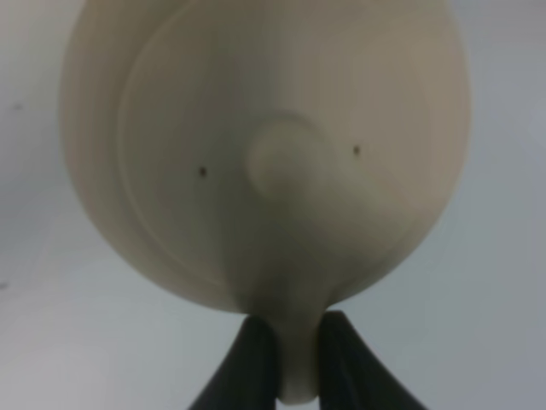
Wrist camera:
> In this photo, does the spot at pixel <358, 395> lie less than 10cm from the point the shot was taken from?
yes
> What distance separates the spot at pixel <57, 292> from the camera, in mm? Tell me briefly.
Seen from the camera, the spot at pixel <57, 292> lies at a depth of 253mm.
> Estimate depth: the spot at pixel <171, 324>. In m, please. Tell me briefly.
Measured from the camera, the spot at pixel <171, 324> is 0.326m away.
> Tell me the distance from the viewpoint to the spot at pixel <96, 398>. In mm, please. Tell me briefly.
The spot at pixel <96, 398> lies at roughly 320mm from the camera.
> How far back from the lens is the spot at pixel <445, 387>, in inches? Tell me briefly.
The camera sees the spot at pixel <445, 387> at a depth of 12.9in.
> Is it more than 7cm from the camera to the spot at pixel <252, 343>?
yes
